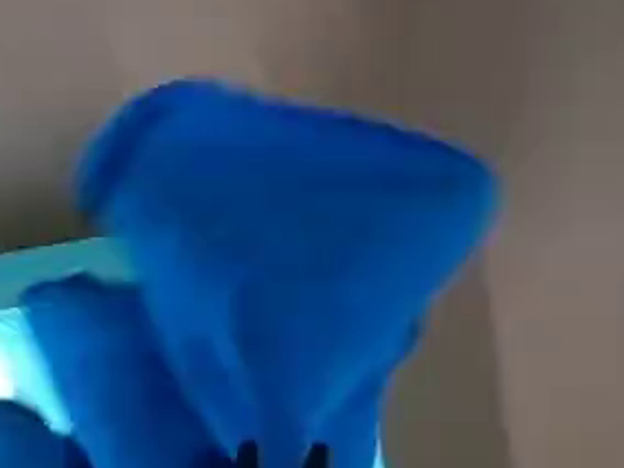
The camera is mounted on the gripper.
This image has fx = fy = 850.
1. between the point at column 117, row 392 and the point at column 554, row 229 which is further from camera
the point at column 554, row 229
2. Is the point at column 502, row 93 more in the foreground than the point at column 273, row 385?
no
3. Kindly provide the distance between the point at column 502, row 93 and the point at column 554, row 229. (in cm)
7.0 centimetres
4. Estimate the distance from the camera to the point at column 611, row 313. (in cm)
40.7 centimetres
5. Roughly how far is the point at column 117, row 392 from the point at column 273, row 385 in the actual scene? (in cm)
3.7 centimetres
